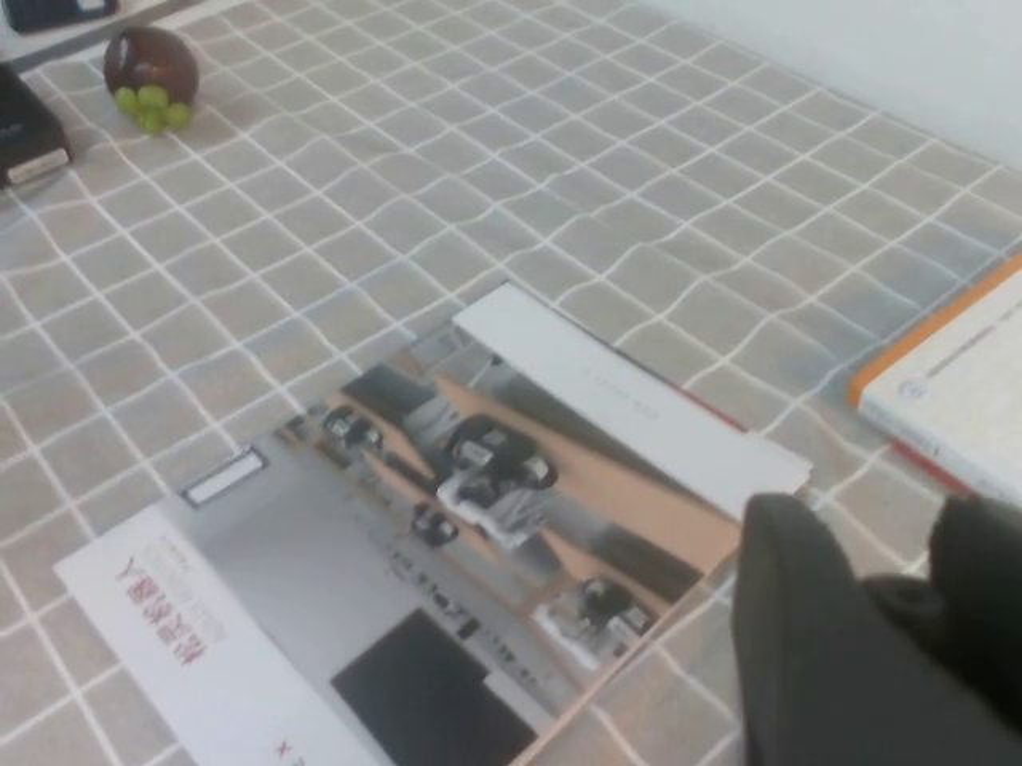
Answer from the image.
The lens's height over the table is 37 centimetres.
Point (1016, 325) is 3 centimetres above the table.
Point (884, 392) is 3 centimetres above the table.
